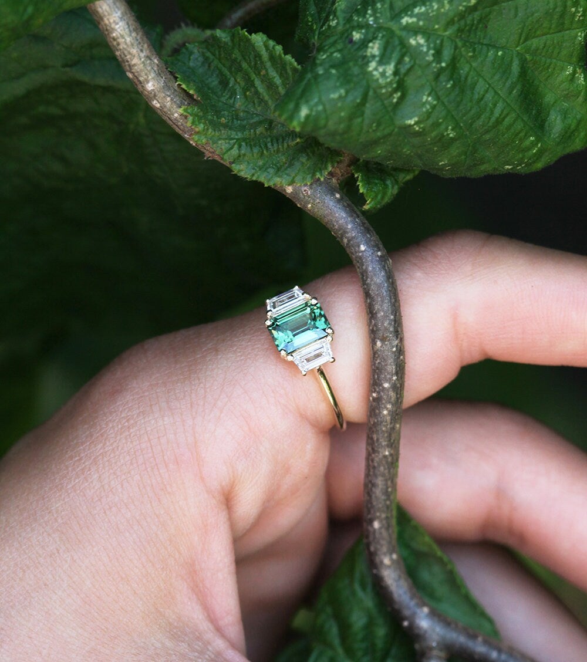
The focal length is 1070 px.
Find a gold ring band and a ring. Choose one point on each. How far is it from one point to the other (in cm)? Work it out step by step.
Gold ring band: pixel (331, 398), depth ≈ 13.2 cm
Ring: pixel (303, 337), depth ≈ 12.9 cm
Offset across the image ≈ 0.8 cm
Depth offset = 13.2 - 12.9 = 0.3 cm
Distance = √(offset across the image² + depth offset²) = √(0.8² + 0.3²) = 0.9 cm
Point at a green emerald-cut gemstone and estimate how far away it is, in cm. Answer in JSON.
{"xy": [299, 326], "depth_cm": 13.0}
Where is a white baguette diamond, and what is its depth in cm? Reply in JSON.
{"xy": [313, 355], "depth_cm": 12.9}
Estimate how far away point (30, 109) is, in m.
0.146
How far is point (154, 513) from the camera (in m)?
0.126
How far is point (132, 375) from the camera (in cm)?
13.6
